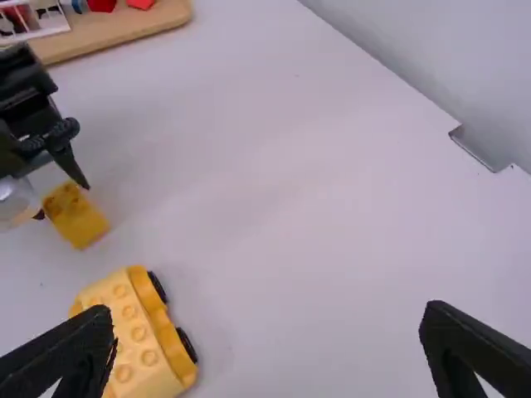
Q: lateral offset of the yellow block at pixel 80,223 from the end effector's fingertips.

Estimate: 15.2 cm left.

The yellow block at pixel 80,223 is how far from the camera?

I'd say 26.0 cm.

